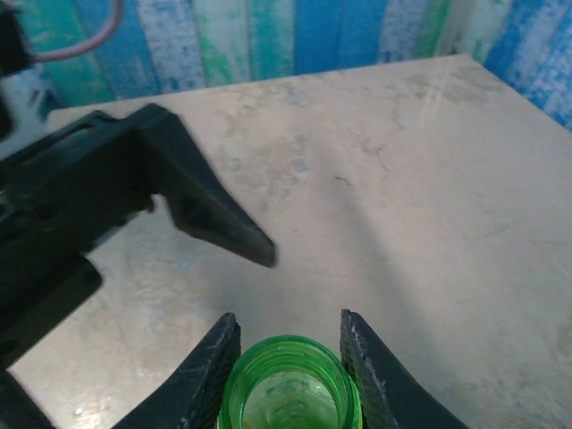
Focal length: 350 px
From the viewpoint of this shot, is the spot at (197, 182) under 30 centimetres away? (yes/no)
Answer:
yes
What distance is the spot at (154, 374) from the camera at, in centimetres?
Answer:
Somewhere near 27.4 centimetres.
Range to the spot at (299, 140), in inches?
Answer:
18.4 inches, roughly.
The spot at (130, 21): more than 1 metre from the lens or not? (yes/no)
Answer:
no
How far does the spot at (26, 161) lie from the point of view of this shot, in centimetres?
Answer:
Its depth is about 13.5 centimetres.
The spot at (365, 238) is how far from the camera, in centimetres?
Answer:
Estimated at 36.2 centimetres.
